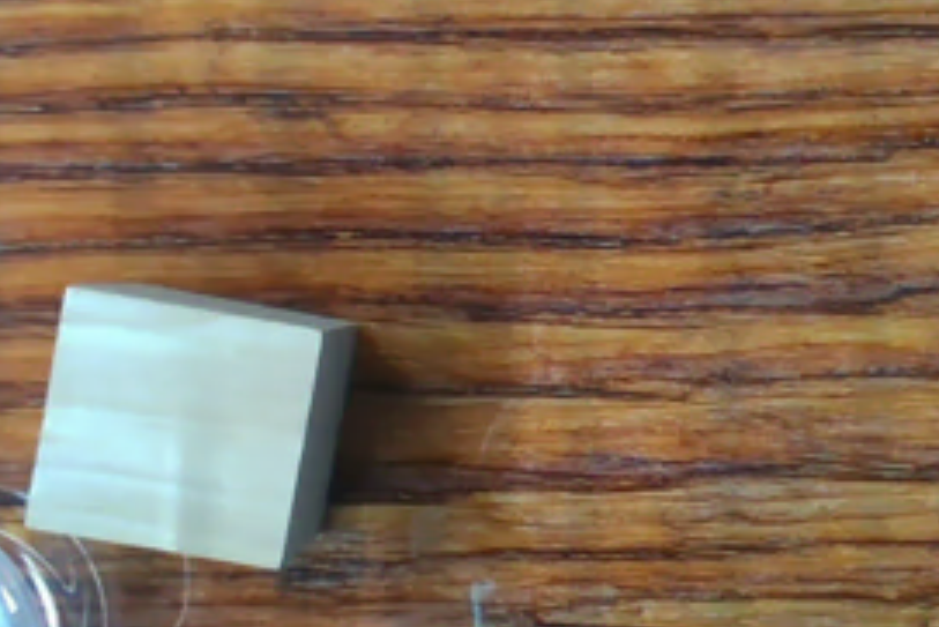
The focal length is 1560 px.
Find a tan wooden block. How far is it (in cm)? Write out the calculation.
Location: (199, 386)
Edge pixels: (170, 549), (213, 300)
Span in the image = sqrt((213 - 170)^2 + (549 - 300)^2) = 253 px
Actual span ≈ 5.8 cm
Depth = focal length * actual span / span in the image = 1560 * 5.8 / 253 = 35.8 cm
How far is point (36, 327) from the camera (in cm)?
41.5
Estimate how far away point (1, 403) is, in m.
0.41
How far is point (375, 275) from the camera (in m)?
0.42
